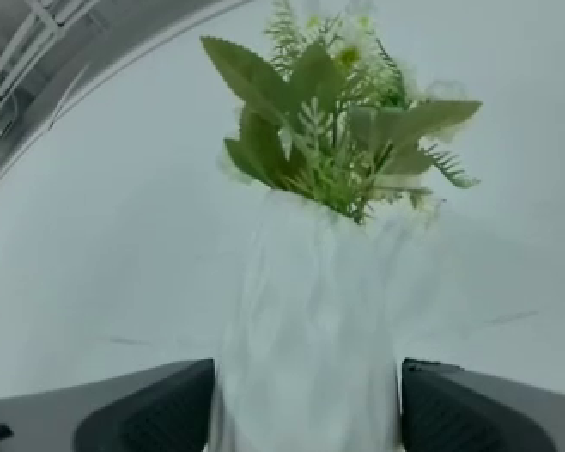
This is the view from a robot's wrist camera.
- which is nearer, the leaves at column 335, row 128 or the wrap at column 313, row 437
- The wrap
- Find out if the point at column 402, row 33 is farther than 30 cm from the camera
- Yes
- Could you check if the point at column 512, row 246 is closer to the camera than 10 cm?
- No
